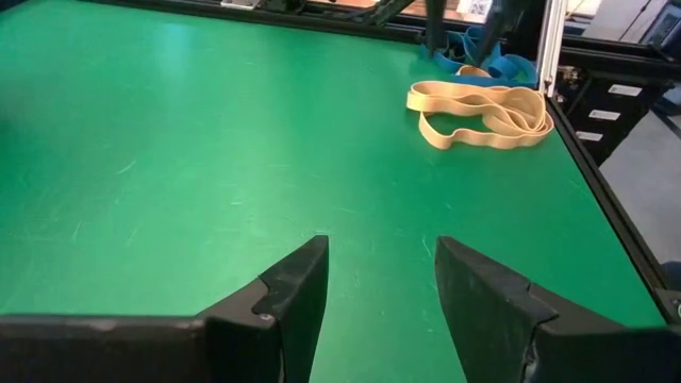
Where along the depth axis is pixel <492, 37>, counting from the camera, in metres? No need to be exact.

0.35 metres

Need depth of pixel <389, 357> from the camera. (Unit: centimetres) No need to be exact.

20 centimetres

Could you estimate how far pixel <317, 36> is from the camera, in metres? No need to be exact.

0.49 metres

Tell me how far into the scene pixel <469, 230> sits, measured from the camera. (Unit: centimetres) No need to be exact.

27 centimetres

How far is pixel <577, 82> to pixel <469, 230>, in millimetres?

408 millimetres

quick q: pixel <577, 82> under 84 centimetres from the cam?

Yes

